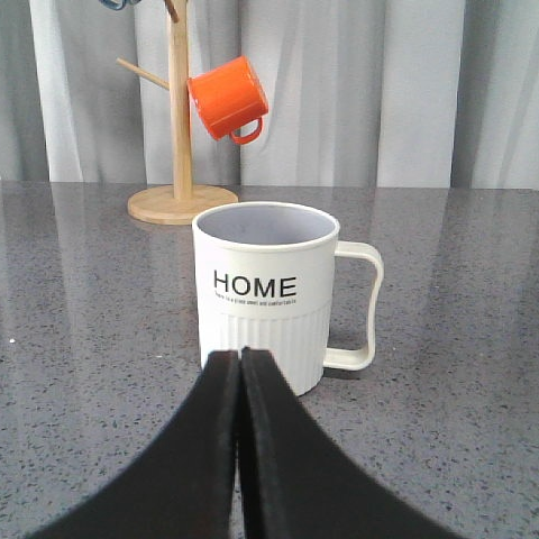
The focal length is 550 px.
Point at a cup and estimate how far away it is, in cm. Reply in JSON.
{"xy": [227, 94], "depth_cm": 59.4}
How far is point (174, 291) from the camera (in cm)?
45.2
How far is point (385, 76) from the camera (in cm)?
69.9
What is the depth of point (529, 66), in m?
0.669
